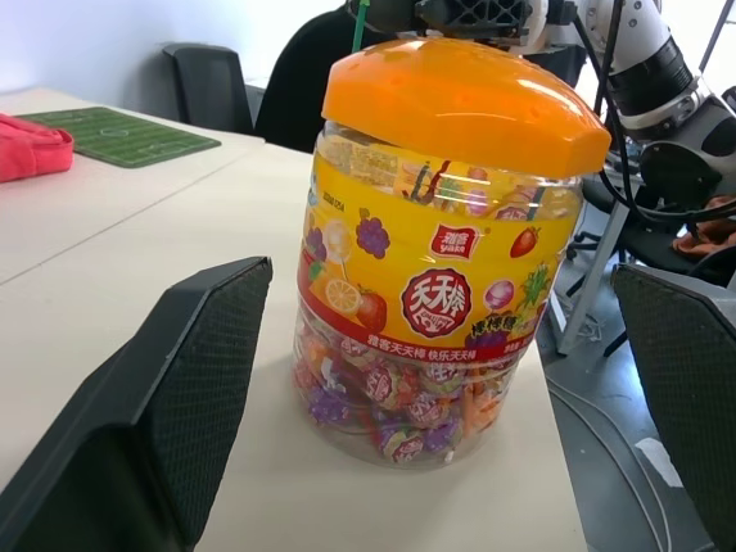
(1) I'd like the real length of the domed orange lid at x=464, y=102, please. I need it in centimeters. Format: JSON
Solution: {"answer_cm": 11.3}
